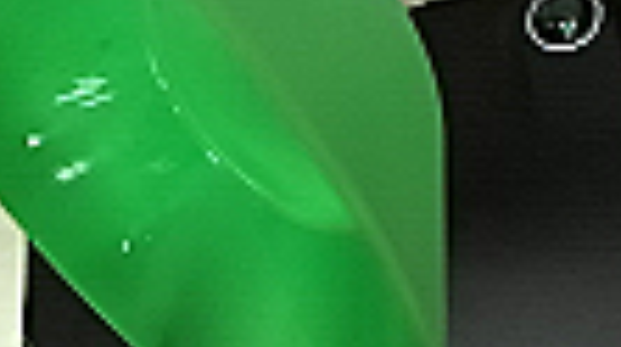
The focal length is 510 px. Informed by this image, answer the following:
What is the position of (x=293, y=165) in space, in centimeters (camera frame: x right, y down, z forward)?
(-0.6, -0.3, 19.6)

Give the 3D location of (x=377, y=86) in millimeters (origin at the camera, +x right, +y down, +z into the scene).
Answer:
(16, -21, 124)

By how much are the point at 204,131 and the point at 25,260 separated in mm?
497

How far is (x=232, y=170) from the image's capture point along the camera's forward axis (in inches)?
8.63

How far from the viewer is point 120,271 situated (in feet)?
0.70

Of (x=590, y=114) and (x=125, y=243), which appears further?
(x=590, y=114)

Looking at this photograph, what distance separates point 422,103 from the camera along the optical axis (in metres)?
0.14

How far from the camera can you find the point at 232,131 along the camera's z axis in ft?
0.69

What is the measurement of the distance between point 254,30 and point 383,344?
4.06 inches

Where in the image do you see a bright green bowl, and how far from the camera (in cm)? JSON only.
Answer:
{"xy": [204, 187], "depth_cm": 22.1}

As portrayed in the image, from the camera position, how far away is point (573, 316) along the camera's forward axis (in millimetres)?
361

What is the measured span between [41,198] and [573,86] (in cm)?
37.1

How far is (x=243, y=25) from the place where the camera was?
0.344ft

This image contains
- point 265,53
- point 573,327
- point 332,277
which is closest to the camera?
point 265,53

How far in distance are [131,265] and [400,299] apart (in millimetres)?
148

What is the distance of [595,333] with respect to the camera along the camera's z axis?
1.157 feet

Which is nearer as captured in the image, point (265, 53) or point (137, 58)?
point (265, 53)

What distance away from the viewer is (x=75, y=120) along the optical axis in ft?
0.70
